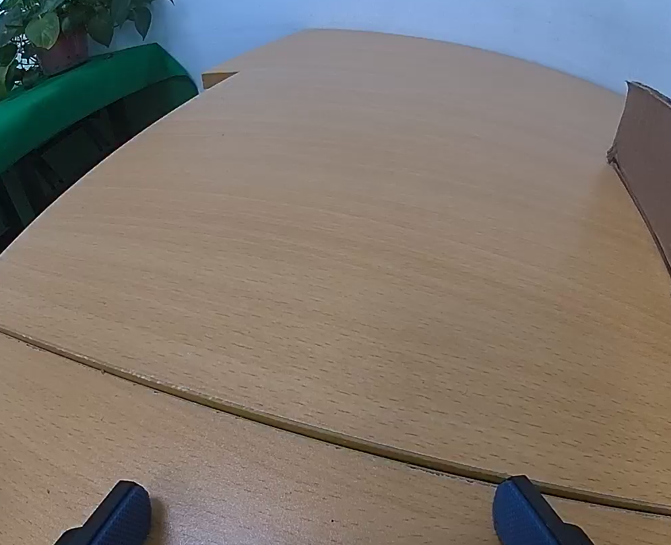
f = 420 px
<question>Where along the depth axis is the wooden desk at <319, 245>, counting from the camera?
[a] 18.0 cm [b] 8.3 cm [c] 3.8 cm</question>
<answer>a</answer>
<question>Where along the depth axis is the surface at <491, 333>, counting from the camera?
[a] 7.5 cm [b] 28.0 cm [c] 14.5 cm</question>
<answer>c</answer>
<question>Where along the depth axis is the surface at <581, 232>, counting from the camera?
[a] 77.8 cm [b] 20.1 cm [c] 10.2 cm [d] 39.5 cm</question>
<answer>b</answer>
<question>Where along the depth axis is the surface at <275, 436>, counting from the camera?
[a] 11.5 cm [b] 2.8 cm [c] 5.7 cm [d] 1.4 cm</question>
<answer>a</answer>
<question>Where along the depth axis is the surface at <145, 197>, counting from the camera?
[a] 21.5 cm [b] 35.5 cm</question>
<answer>a</answer>
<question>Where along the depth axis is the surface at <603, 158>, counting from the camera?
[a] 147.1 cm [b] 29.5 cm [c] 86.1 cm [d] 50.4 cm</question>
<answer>b</answer>
